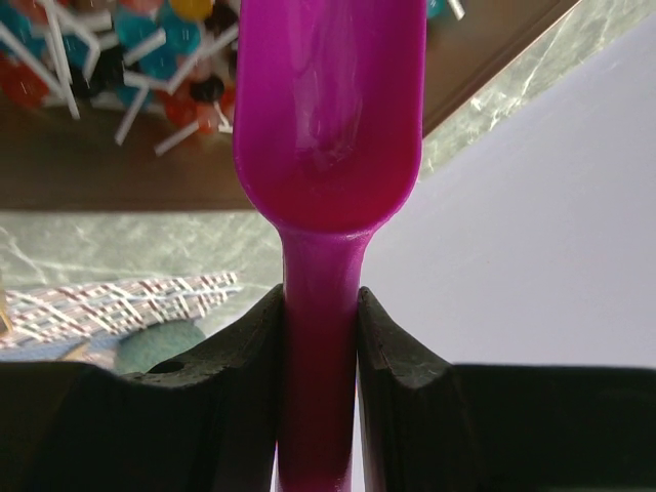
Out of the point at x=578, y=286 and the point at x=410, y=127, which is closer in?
The point at x=410, y=127.
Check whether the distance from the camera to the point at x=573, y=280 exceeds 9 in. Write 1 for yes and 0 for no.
1
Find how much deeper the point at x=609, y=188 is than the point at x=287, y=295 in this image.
9.5 in.
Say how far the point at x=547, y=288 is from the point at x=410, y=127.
13.3 in.
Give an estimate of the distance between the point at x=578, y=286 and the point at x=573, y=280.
0.3 in.
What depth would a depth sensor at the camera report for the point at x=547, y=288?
15.0 in.
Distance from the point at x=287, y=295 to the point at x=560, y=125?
14.7 in.
